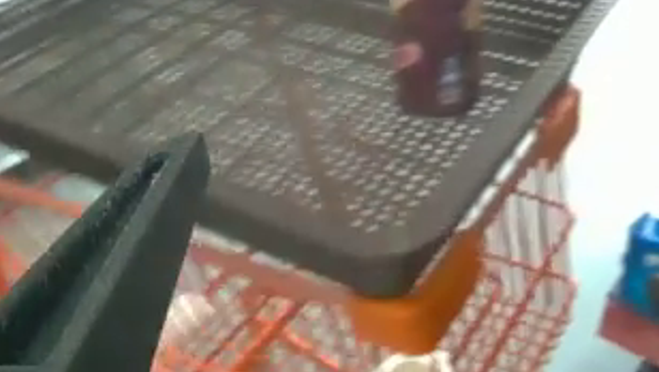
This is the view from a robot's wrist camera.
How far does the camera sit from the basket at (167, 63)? 63.8 centimeters.
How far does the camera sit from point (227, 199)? 38.2 centimeters.
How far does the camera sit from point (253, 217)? 37.5 centimeters.
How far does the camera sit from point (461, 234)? 40.8 centimeters.
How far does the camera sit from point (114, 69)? 64.5 centimeters.
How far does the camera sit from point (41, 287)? 9.5 centimeters.
